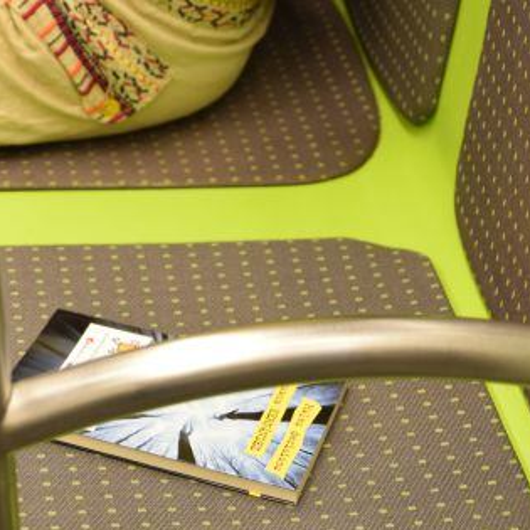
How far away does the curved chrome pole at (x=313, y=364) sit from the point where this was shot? The curved chrome pole at (x=313, y=364) has a depth from the camera of 1.19 m.
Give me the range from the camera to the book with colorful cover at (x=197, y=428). The picture puts the book with colorful cover at (x=197, y=428) at a depth of 1.52 m.
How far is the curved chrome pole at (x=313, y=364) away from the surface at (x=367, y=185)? The real-world distance between the curved chrome pole at (x=313, y=364) and the surface at (x=367, y=185) is approximately 0.59 m.
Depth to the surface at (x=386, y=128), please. From where the picture was taken, the surface at (x=386, y=128) is about 1.82 m away.
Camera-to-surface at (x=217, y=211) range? From where the picture was taken, the surface at (x=217, y=211) is about 1.72 m away.
